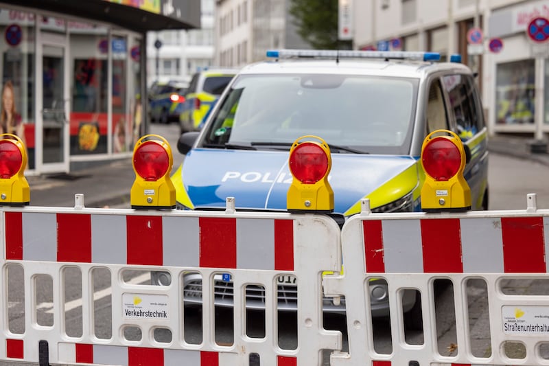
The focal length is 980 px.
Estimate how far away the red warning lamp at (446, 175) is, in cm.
423.0
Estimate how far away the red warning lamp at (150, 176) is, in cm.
454.3
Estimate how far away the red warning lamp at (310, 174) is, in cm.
431.2
